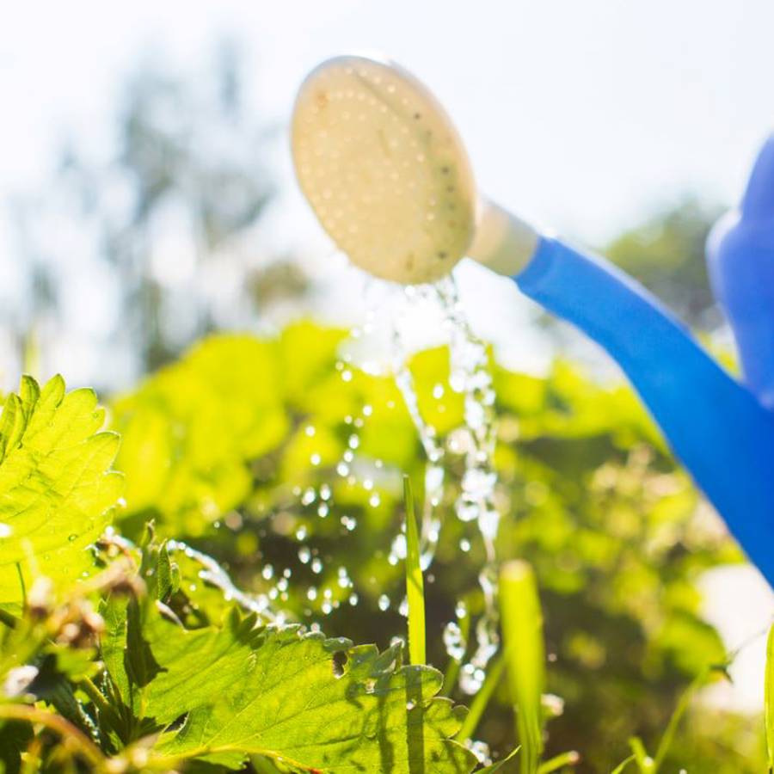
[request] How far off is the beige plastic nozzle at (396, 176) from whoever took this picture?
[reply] 25 in or so.
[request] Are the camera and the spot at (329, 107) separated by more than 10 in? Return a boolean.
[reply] true
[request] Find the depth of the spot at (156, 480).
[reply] The spot at (156, 480) sits about 23 in away.
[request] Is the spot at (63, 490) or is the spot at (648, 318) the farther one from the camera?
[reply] The spot at (648, 318).
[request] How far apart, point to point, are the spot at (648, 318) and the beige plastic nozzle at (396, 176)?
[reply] I get 4 in.
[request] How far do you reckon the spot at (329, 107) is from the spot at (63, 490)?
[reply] Just about 10 in.
